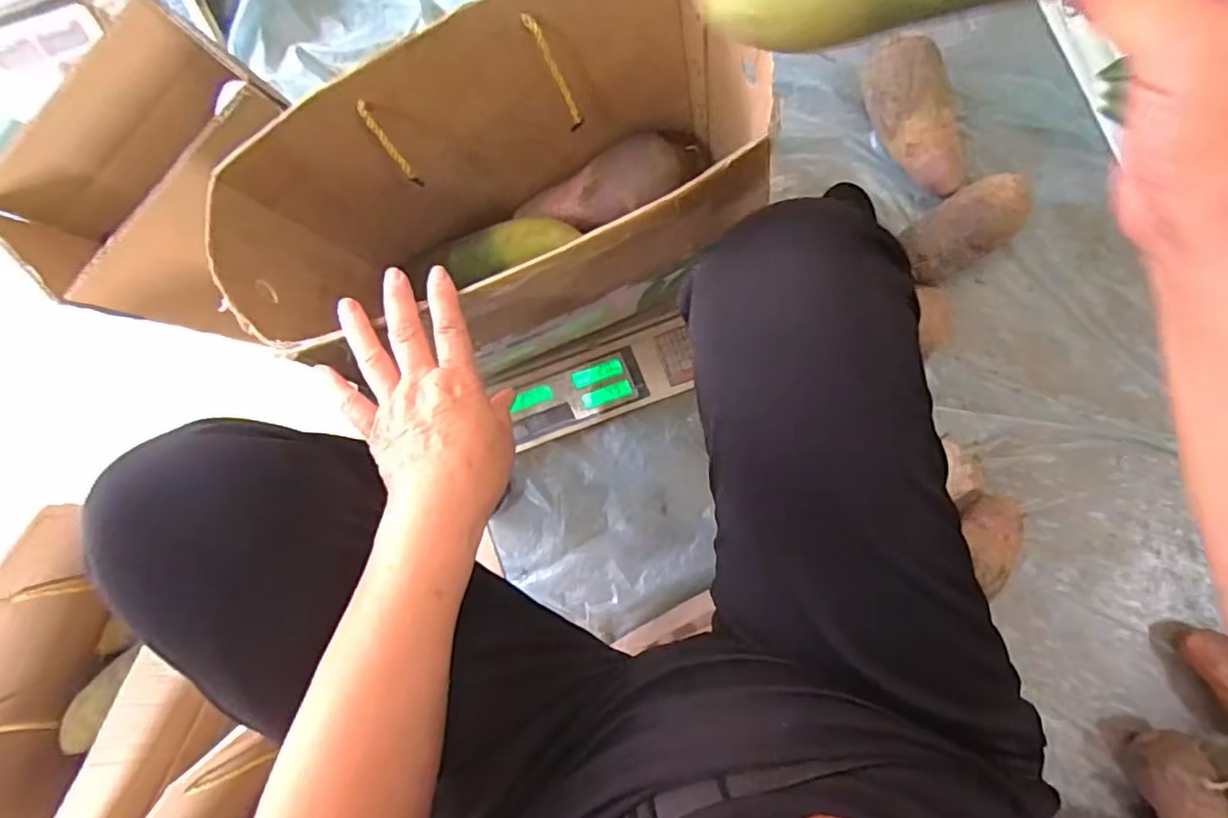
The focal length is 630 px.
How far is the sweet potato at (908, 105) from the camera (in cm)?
68.8
